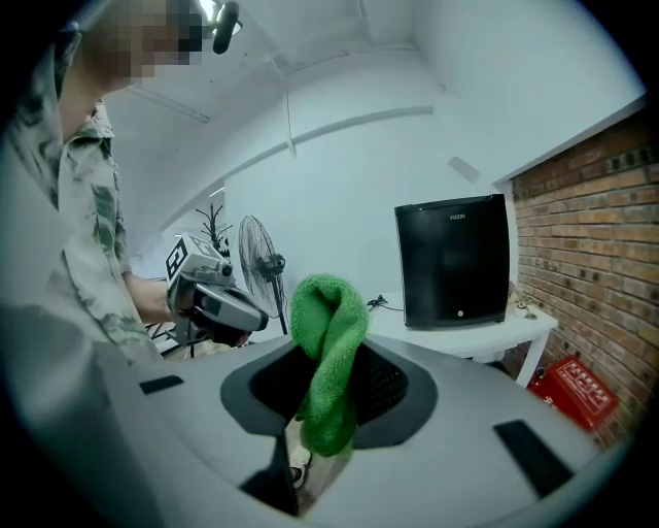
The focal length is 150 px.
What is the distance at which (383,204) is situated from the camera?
1096mm

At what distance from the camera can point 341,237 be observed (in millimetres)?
1224

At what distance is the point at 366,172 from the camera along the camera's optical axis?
3.628 feet

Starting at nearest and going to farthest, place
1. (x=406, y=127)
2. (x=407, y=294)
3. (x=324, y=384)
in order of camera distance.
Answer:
(x=324, y=384) → (x=407, y=294) → (x=406, y=127)

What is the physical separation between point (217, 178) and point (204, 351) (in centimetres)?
227.9

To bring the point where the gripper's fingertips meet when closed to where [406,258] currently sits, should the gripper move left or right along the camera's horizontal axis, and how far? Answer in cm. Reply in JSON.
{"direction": "right", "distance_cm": 28.1}

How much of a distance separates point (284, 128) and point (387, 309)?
177.2cm

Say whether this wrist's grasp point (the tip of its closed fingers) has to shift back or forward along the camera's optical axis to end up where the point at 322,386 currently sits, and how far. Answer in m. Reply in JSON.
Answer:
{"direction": "back", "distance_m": 0.027}

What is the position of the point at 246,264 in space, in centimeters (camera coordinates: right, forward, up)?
(-66.3, 113.4, -4.0)

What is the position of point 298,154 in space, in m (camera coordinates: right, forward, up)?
(-0.304, 1.261, 0.969)

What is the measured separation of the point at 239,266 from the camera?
1.617 m

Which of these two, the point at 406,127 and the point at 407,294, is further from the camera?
the point at 406,127

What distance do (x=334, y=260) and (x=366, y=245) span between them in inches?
11.12

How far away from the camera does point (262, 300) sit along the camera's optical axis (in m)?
1.183

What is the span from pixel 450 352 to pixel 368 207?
1.022 metres

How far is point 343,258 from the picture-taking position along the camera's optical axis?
1238 mm

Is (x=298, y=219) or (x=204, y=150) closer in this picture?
(x=298, y=219)

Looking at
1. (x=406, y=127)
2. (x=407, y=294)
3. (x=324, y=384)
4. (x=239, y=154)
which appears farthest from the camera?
(x=239, y=154)

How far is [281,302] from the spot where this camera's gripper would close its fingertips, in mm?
1211

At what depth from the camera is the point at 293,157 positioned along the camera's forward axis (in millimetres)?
1277

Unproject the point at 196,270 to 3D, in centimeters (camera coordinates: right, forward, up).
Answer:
(-18.6, 17.5, -1.6)

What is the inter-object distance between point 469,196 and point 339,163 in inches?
40.99

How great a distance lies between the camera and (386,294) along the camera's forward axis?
101.6 centimetres

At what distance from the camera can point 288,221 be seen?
1.358 m

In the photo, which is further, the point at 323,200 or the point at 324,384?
the point at 323,200

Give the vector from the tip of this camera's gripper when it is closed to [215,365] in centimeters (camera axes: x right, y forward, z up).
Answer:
(-4.5, -5.4, 0.6)

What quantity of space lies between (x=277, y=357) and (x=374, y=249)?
1.149 m
